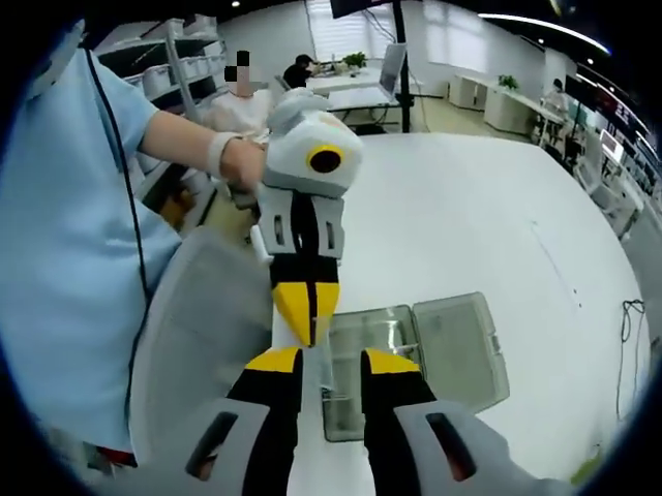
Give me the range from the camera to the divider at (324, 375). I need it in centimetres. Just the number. 25.8
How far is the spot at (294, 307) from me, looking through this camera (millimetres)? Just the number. 144
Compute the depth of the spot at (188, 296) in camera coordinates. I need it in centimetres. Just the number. 23.7
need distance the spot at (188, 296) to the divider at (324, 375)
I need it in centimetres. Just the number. 20.6
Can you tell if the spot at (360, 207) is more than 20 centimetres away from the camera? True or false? true
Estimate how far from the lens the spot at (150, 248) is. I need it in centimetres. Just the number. 19.9
